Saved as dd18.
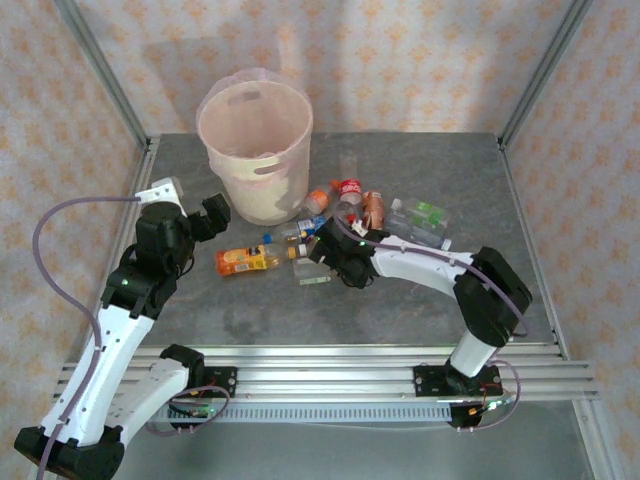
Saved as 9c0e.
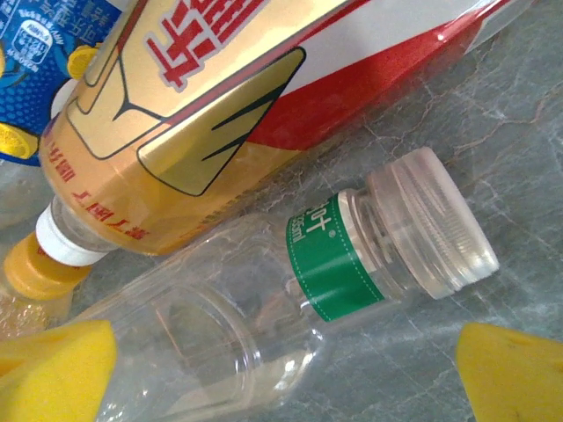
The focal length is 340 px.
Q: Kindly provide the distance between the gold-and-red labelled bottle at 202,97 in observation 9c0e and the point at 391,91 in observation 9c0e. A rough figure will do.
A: 44 millimeters.
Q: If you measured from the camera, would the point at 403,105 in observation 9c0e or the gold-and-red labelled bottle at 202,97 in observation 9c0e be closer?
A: The gold-and-red labelled bottle at 202,97 in observation 9c0e.
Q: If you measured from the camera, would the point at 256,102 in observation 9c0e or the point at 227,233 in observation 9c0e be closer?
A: The point at 256,102 in observation 9c0e.
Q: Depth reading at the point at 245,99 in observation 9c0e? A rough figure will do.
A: 77 millimeters.
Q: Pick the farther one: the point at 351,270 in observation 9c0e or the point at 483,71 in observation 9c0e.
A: The point at 483,71 in observation 9c0e.
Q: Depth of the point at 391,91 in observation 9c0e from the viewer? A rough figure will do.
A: 82 millimeters.
